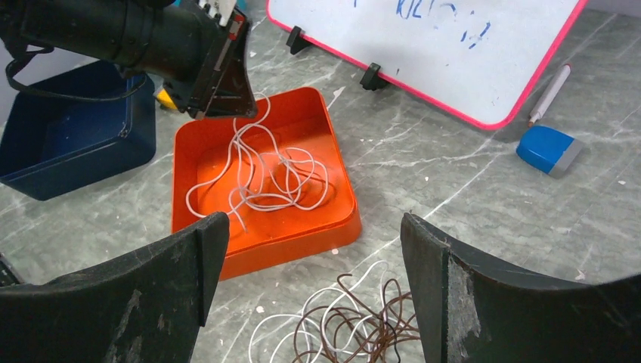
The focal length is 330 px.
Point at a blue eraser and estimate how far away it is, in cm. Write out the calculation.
Location: (548, 149)
Opposite edges: (538, 169), (557, 131)
Apparent size = √((557 - 538)² + (169 - 131)²) = 42 px
Physical size ≈ 4.5 cm
Distance from the camera = focal length × physical size / apparent size = 330 × 4.5 / 42 = 35.4 cm
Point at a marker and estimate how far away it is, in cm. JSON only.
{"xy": [562, 75], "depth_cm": 39.5}
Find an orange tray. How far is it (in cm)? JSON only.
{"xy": [328, 232], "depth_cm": 30.8}
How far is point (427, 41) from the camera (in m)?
0.367
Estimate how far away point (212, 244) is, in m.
0.129
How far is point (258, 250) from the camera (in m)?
0.312
